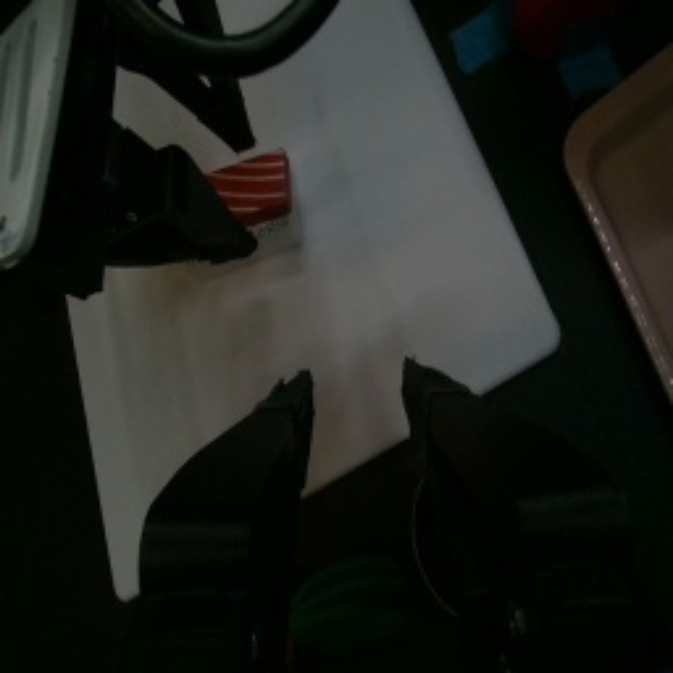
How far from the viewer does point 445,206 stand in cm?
25.7

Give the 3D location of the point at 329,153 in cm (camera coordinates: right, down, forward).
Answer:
(-0.4, -9.5, 28.4)

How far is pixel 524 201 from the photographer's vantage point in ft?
0.853

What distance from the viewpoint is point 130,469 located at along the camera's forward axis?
284mm

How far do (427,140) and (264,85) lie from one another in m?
0.129

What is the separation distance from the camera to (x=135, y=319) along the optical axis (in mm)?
304

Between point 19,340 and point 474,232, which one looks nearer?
point 474,232

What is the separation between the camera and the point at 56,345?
12.99 inches

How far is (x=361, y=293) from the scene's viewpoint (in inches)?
10.29

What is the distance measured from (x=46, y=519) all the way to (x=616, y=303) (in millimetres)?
402

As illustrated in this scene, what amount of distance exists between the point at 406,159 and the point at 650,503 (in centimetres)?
20.2

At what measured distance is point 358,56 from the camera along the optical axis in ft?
0.959

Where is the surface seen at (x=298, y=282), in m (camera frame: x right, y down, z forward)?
(-0.025, -0.027, 0.274)

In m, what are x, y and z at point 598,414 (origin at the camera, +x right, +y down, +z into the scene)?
(0.147, 0.032, 0.230)

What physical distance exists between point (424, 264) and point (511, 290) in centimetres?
5.1

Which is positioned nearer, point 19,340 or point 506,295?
point 506,295

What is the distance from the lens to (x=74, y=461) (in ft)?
1.002

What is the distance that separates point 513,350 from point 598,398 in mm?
52

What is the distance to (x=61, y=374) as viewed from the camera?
1.059 feet

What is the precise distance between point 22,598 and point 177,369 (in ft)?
0.566
